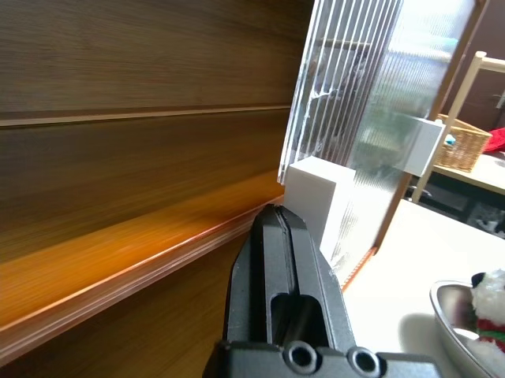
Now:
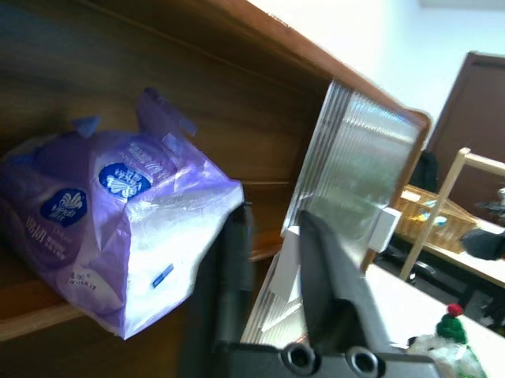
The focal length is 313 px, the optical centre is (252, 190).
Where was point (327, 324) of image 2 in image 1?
on the gripper
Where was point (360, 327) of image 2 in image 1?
on the gripper
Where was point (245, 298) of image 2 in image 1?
on the gripper
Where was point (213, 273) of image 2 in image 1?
on the gripper
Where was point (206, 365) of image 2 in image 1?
on the gripper
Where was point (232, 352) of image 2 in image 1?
on the gripper
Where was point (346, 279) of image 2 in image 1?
on the gripper
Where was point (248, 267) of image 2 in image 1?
on the gripper
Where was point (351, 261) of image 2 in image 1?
on the gripper
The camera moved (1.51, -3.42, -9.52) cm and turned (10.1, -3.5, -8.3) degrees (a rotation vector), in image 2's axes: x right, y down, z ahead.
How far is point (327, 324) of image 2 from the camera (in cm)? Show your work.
Same point in image 1: it moves with the camera, so can't triangulate
Depth ≈ 7.8 cm
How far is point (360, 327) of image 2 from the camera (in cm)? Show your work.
Same point in image 1: it moves with the camera, so can't triangulate
Depth ≈ 7.1 cm
